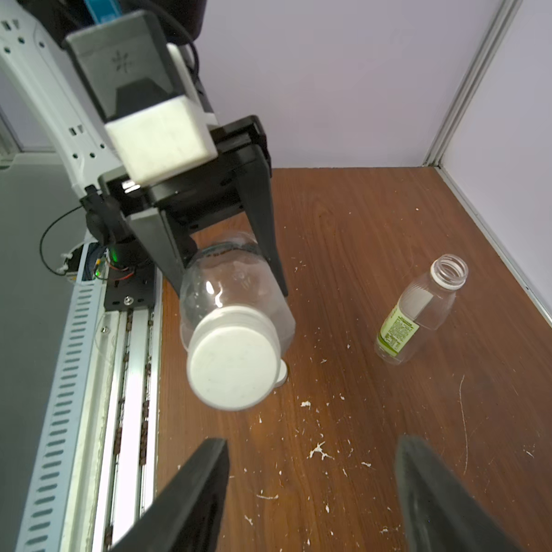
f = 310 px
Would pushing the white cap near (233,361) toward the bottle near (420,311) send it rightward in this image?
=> yes
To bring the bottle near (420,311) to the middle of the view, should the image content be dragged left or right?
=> left
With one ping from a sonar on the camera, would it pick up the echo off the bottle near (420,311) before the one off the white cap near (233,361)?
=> no
